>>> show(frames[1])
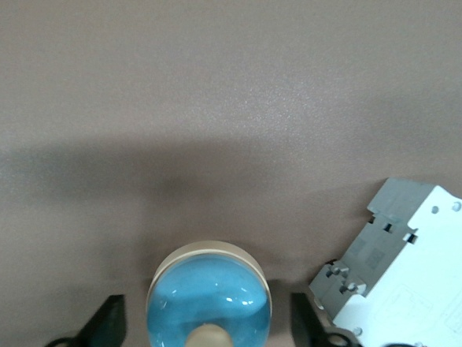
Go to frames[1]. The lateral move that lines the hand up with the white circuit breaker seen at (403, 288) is 8.6 centimeters to the right.
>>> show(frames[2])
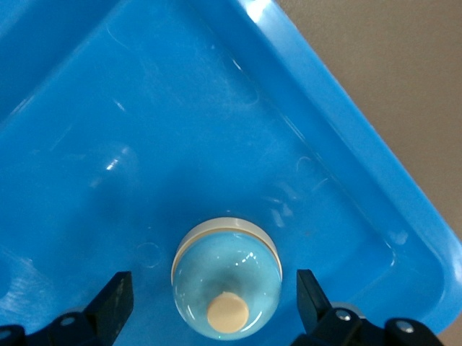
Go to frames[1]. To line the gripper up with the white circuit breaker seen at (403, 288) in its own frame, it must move 2.2 centimeters up.
